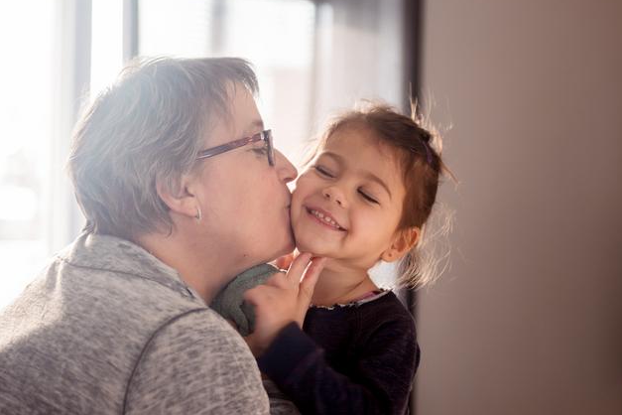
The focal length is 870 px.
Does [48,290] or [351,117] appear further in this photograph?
[351,117]

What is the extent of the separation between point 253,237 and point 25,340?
0.41 meters

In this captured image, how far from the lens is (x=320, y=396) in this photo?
1.19 metres

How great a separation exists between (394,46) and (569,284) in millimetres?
1264

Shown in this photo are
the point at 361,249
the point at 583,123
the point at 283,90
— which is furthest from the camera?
the point at 583,123

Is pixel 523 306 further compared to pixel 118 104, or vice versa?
pixel 523 306

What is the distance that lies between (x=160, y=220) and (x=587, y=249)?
112 inches

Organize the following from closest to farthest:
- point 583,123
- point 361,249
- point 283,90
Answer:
point 361,249, point 283,90, point 583,123

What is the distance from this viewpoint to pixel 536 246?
11.7ft

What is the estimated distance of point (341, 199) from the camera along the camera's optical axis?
1567 mm

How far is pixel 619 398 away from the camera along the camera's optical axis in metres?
3.74

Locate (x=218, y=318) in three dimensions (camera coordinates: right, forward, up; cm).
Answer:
(-11, 104, -13)

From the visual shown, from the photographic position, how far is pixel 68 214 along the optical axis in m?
3.15

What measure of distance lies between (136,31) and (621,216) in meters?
2.22

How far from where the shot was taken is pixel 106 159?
1.17 meters

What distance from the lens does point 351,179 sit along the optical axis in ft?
5.30

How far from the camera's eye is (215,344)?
39.2 inches

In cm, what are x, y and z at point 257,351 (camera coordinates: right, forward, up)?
(-8, 123, -21)

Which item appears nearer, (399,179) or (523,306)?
(399,179)

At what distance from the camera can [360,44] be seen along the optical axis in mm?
3189

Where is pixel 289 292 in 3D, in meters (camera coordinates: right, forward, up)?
(-0.03, 1.29, -0.13)

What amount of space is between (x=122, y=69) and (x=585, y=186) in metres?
2.84

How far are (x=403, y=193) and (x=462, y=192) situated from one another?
176 cm
